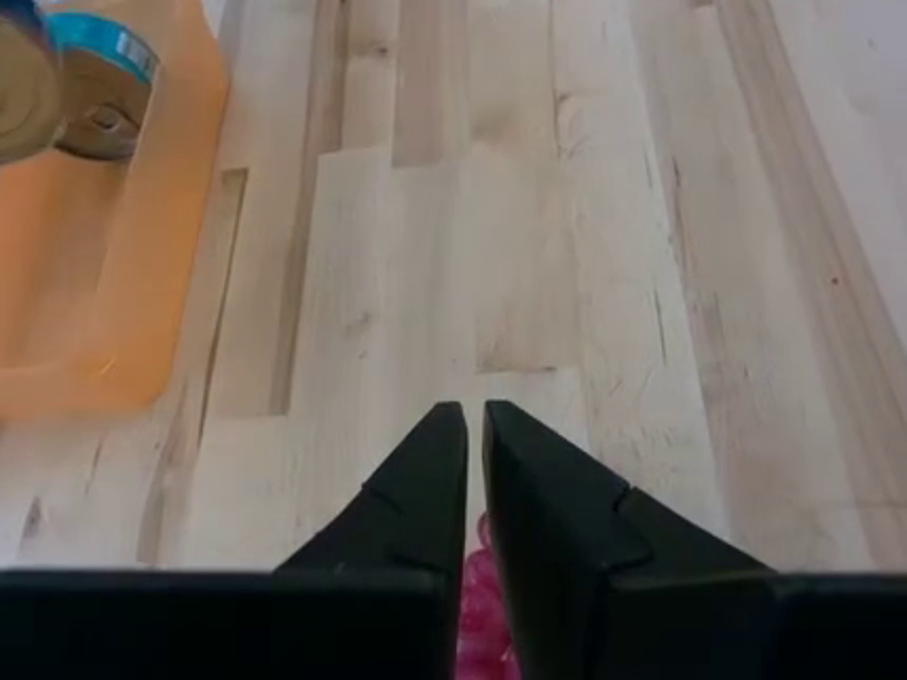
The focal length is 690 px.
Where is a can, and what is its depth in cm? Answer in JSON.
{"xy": [113, 64], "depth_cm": 36.7}
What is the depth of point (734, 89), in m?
0.334
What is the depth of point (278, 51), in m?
0.443
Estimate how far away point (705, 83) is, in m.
0.341
